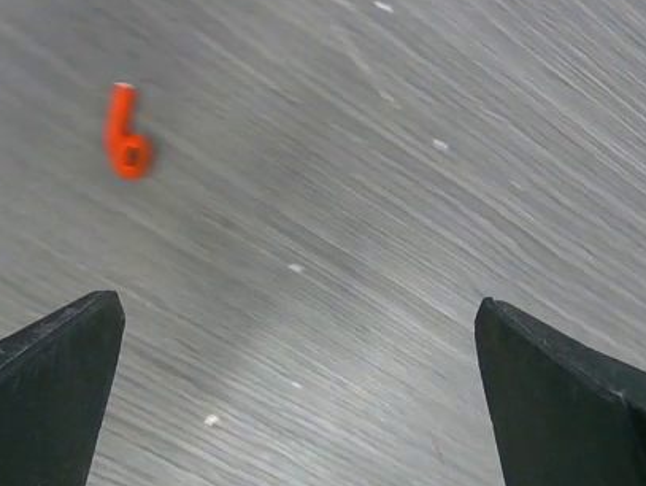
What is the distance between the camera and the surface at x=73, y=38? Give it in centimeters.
20.5
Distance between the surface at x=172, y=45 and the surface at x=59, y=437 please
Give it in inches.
5.8
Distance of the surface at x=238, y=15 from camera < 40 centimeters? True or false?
true
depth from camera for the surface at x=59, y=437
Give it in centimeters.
10.9
